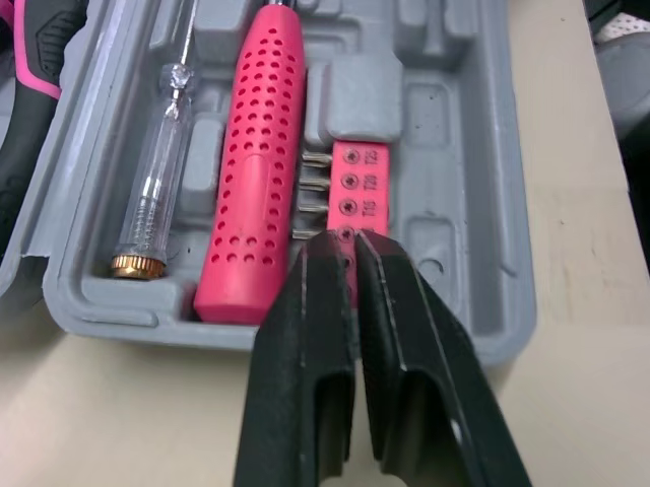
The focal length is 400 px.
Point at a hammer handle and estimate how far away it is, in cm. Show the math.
Pixel: (254, 174)
Endpoints: (221, 159), (295, 173)
Apparent size = √((295 − 221)² + (173 − 159)²) = 75 px
Physical size ≈ 2.1 cm
Distance from the camera = focal length × physical size ÷ apparent size = 400 × 2.1 ÷ 75 = 11.2 cm
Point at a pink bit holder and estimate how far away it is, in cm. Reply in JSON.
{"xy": [355, 178], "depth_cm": 10.9}
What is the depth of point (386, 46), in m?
0.146
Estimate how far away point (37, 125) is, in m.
0.115
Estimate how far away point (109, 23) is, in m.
0.125
